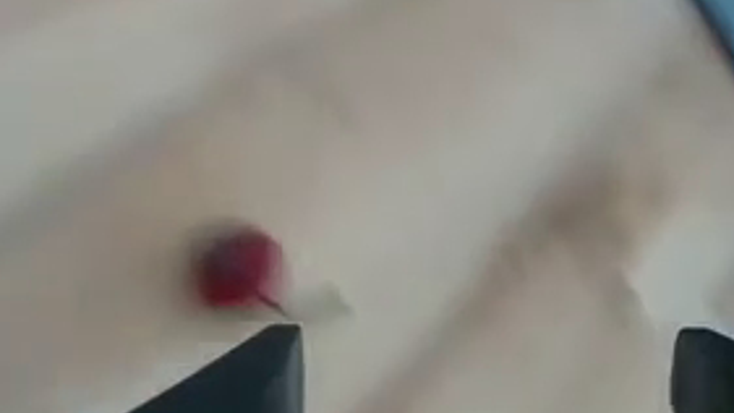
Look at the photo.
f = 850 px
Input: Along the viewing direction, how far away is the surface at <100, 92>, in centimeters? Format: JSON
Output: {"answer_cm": 22.3}
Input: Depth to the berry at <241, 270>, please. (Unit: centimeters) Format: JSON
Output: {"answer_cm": 21.6}
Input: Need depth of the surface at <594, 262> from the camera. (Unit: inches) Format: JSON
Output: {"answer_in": 13.0}
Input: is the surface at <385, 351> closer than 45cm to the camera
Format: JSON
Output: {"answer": true}
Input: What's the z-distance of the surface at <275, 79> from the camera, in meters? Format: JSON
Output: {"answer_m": 0.259}
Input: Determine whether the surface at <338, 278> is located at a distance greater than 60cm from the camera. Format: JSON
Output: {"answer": false}
